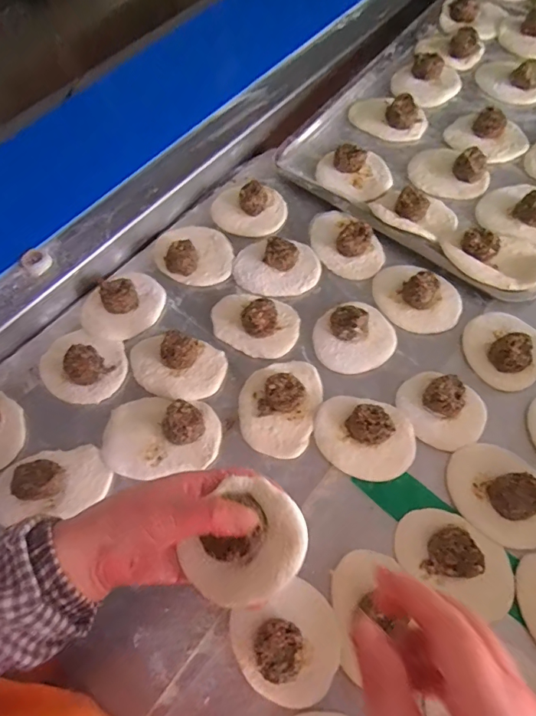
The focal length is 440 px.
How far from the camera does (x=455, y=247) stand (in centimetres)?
53.1

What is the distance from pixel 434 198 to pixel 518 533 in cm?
40.9

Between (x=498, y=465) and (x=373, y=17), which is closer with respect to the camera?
(x=498, y=465)

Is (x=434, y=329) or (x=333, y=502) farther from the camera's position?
(x=434, y=329)

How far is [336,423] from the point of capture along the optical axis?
448 millimetres

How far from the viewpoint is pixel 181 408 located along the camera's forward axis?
447 mm

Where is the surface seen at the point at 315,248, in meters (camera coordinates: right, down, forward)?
(0.061, -0.139, 0.564)

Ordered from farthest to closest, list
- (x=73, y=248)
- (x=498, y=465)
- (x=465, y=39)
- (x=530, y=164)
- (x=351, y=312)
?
(x=465, y=39)
(x=530, y=164)
(x=73, y=248)
(x=351, y=312)
(x=498, y=465)

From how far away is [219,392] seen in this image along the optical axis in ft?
1.570

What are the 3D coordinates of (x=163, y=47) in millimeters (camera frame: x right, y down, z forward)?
(-178, -528, 757)

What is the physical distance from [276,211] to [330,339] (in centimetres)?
21.0

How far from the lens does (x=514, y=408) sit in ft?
1.495

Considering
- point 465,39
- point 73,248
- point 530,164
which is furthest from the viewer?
point 465,39

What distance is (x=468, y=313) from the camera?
509mm

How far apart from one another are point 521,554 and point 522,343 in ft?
0.664

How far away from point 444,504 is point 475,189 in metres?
0.412

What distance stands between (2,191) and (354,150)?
49.1 centimetres

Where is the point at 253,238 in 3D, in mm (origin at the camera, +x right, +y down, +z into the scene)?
(-20, -157, 582)

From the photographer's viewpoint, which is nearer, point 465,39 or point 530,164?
point 530,164

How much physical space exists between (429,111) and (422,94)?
34 millimetres

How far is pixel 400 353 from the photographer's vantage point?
19.40 inches

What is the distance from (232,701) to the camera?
0.381 metres

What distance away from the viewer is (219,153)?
24.06 inches
